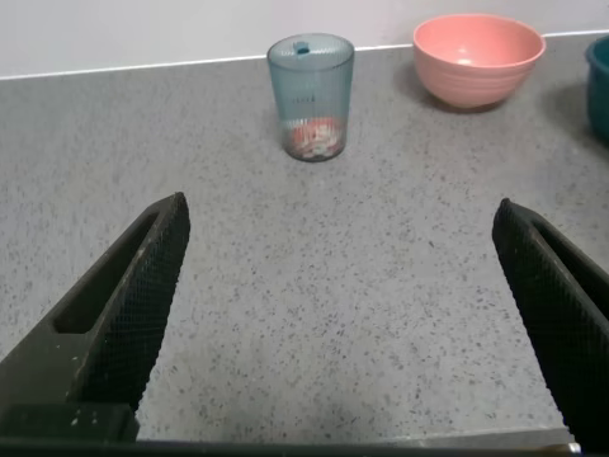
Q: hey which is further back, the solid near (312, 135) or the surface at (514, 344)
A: The solid near (312, 135)
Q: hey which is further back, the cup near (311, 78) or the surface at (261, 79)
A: The surface at (261, 79)
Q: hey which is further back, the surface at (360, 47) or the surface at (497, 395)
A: The surface at (360, 47)
